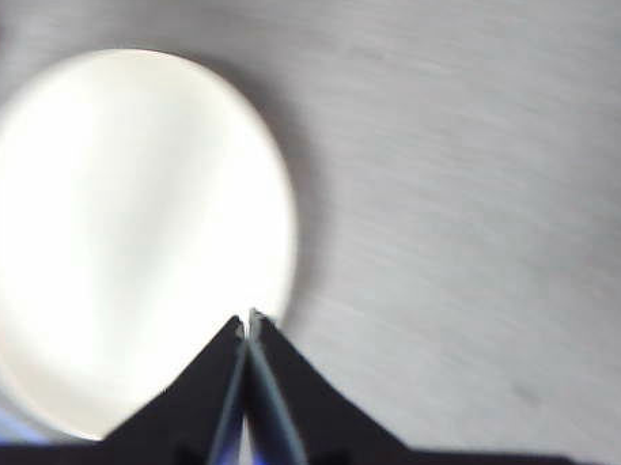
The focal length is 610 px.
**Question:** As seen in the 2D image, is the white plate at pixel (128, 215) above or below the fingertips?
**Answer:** above

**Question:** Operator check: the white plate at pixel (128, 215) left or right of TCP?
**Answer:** left

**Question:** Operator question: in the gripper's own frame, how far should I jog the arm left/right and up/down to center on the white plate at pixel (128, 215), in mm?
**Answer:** left: 71, down: 55

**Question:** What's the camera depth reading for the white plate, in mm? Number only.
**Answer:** 345

